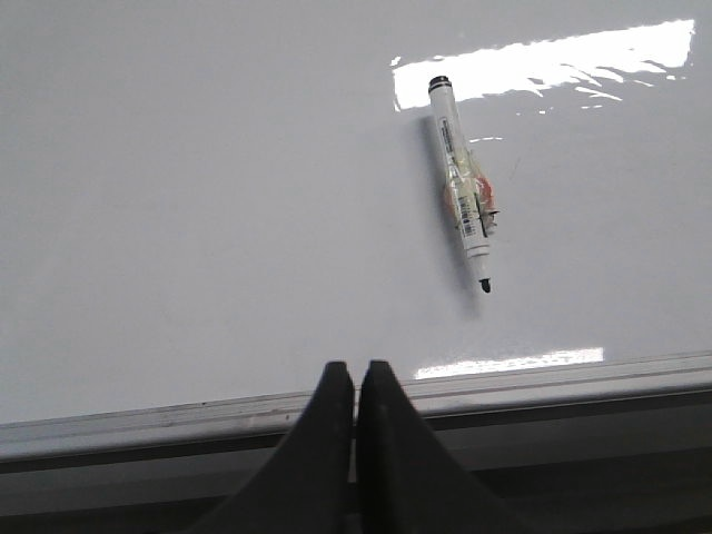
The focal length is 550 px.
depth reading for the spot at (560, 190): 34.4cm
the spot at (69, 52) depth: 38.1cm
nearer of the spot at (371, 19) and the spot at (89, 383): the spot at (89, 383)
depth of the spot at (367, 245): 33.7cm
estimated 3D distance, the spot at (89, 383) to the spot at (367, 245): 18.0cm
the spot at (655, 122)–the spot at (69, 52) distance: 39.4cm
the spot at (560, 190)–the spot at (638, 429) distance: 14.9cm
range to the spot at (655, 122): 35.5cm
